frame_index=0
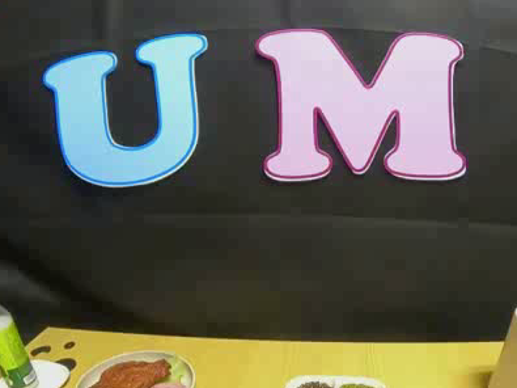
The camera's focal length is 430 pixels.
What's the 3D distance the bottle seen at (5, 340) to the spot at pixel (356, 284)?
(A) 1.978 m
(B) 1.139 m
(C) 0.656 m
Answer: (C) 0.656 m
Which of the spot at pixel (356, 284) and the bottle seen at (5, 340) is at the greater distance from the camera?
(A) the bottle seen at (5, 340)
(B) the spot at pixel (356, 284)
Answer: (B) the spot at pixel (356, 284)
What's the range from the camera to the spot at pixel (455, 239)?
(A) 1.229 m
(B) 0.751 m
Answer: (B) 0.751 m
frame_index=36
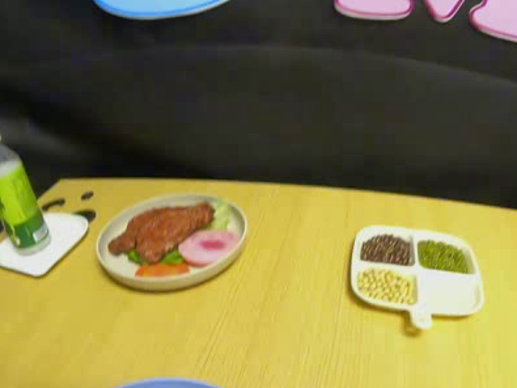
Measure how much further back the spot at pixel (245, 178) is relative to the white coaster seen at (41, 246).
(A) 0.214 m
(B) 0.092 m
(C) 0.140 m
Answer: (A) 0.214 m
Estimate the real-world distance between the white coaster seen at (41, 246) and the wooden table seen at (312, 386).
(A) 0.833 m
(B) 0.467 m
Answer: (B) 0.467 m
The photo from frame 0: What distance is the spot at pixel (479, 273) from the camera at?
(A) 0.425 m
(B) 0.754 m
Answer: (B) 0.754 m
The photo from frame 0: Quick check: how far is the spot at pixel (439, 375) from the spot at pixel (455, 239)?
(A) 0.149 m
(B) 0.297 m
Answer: (B) 0.297 m
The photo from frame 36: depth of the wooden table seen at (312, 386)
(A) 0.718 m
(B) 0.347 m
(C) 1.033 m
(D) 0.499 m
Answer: (B) 0.347 m
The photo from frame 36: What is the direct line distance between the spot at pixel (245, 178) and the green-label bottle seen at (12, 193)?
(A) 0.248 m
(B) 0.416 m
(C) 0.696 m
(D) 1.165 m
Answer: (B) 0.416 m
